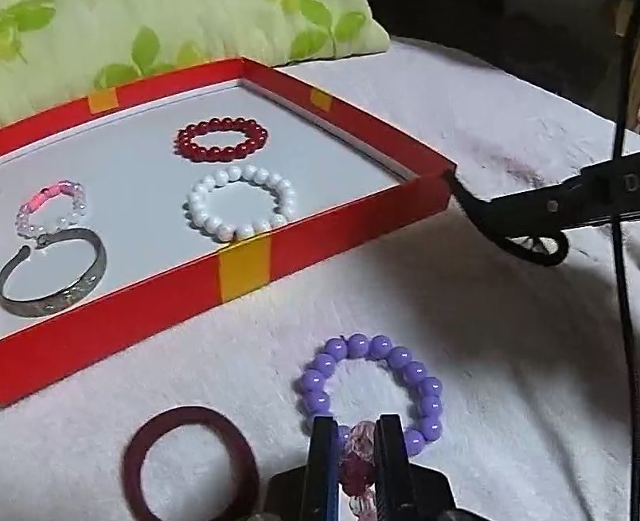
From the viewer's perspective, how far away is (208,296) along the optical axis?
21.1 cm

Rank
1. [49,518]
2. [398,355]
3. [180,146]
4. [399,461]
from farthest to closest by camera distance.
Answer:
[180,146]
[398,355]
[49,518]
[399,461]

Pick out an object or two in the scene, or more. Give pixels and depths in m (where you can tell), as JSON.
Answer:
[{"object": "green flowered pillow", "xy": [31, 29], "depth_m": 0.365}, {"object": "red bead bracelet", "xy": [220, 135]}, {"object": "grey bangle", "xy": [52, 284]}, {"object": "white pearl bracelet", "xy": [240, 201]}, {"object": "small pink bracelet", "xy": [51, 206]}, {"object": "pink bead bracelet", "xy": [359, 465]}]

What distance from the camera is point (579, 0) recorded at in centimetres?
70.1

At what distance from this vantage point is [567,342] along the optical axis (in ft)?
0.676

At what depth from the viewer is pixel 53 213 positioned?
0.892 ft

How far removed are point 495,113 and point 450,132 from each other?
9.1 cm

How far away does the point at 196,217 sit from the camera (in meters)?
0.257

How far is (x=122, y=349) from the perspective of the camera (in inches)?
7.72

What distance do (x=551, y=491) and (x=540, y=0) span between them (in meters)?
0.915

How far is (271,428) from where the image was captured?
0.170 m

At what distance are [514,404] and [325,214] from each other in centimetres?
11.8

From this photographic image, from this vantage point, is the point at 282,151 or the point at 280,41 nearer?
the point at 282,151

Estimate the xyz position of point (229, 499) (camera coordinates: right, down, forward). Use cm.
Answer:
(-3.1, 7.9, 14.8)

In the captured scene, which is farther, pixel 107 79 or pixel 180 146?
pixel 107 79

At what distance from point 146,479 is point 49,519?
0.134 ft

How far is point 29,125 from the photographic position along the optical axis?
0.345 metres

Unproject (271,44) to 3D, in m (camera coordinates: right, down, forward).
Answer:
(-0.054, -0.236, 0.495)
